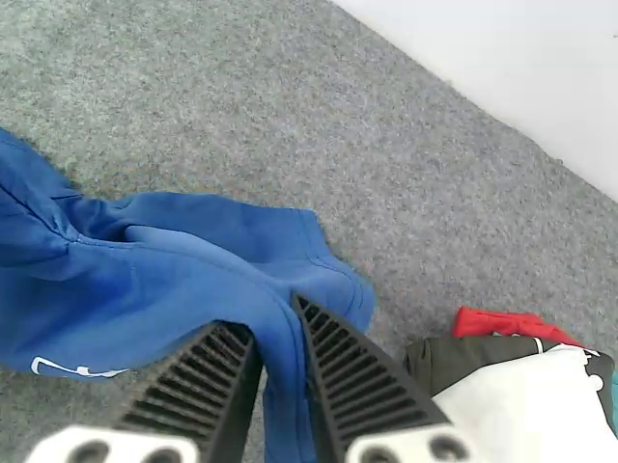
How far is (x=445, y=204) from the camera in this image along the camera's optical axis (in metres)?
0.426

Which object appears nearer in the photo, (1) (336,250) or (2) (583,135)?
(1) (336,250)

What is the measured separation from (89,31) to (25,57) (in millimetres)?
57

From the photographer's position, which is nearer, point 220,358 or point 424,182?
point 220,358

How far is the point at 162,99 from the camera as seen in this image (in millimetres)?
380

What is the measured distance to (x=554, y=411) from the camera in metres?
0.305

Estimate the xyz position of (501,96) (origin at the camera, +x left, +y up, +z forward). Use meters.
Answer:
(-0.194, 0.143, 0.464)

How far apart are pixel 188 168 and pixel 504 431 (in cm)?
30.7

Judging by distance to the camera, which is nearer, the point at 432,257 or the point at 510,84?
the point at 432,257

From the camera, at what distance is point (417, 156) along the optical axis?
435mm

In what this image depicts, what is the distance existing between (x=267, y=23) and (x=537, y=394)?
0.405 metres

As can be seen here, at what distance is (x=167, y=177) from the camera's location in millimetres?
358

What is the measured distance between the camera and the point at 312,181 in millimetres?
394

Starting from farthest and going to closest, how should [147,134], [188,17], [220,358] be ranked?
[188,17] > [147,134] > [220,358]

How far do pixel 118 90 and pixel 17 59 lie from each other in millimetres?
80

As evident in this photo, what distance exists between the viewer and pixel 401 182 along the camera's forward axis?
420 mm

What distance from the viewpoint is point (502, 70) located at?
17.49 inches

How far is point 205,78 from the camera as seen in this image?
398 millimetres

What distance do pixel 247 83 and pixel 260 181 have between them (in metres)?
0.101

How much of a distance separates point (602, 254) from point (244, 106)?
0.394 metres

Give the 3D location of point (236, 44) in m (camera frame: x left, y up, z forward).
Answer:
(0.079, 0.179, 0.419)

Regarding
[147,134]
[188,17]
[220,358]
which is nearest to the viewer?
[220,358]

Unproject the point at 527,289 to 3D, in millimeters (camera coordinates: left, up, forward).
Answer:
(-201, -56, 419)
